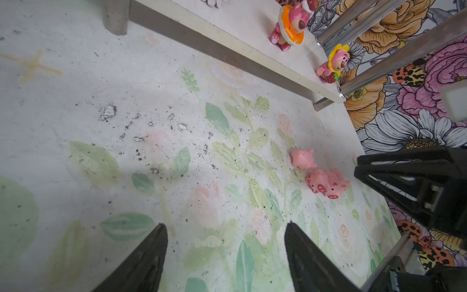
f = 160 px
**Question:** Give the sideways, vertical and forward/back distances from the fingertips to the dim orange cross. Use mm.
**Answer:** Approximately 155 mm to the left, 80 mm up and 84 mm forward.

